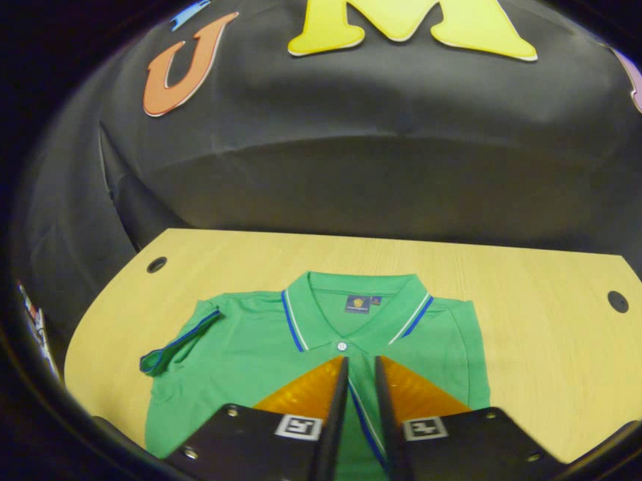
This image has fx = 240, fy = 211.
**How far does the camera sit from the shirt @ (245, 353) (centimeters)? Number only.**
21.9

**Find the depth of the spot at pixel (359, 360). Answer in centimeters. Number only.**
19.9

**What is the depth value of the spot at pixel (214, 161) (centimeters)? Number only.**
39.5

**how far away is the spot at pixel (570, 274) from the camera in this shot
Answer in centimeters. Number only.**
21.8

